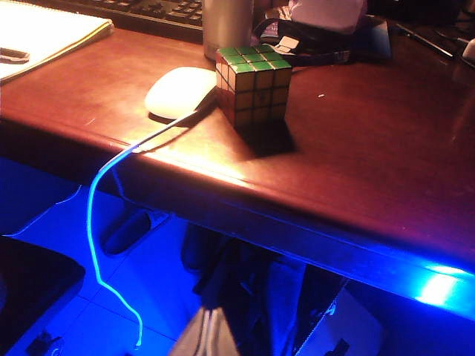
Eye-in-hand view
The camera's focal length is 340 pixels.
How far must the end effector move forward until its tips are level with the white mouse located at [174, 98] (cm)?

28.4 centimetres along the approach axis.

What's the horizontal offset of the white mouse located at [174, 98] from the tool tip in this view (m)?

I'd say 0.067 metres to the left.

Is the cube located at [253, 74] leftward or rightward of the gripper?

Pretty sure it's right.

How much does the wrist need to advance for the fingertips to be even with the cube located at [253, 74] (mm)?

Something like 250 millimetres.

